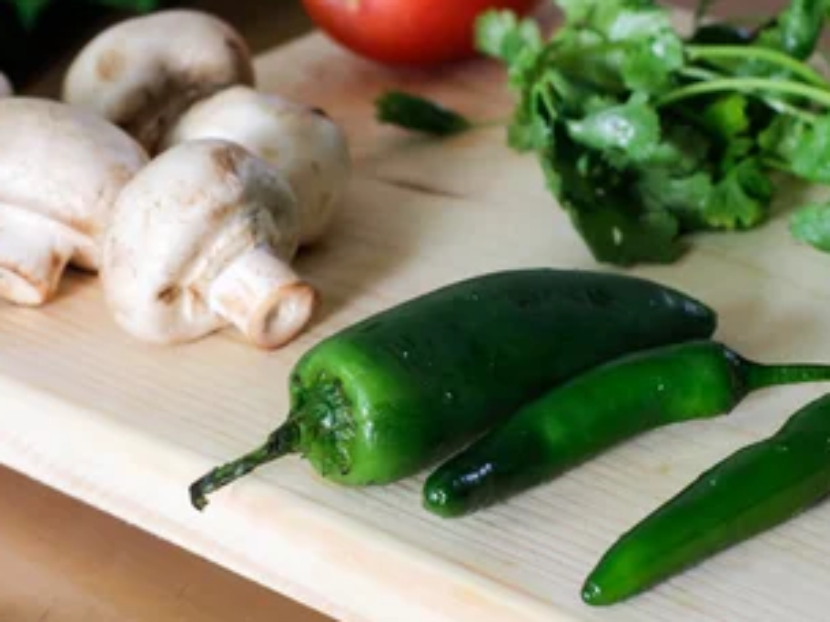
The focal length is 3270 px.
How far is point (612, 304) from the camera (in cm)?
70.6
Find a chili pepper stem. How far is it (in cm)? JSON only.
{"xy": [798, 375], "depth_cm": 69.7}
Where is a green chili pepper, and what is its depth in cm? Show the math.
Pixel: (454, 366)
Edge pixels: (192, 486), (673, 290)
Size in the image = √((673 - 192)² + (486 - 290)²) = 519 px
Actual size ≈ 10.8 cm
Depth = focal length · actual size / size in the image = 3270 · 10.8 / 519 = 68.0 cm
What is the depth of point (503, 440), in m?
0.67
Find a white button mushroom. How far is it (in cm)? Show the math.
Pixel: (34, 189)
Edge pixels: (6, 298), (55, 102)
Size in the image = √((55 - 6)² + (298 - 102)²) = 202 px
Actual size ≈ 4.6 cm
Depth = focal length · actual size / size in the image = 3270 · 4.6 / 202 = 74.5 cm
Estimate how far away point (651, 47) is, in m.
0.79
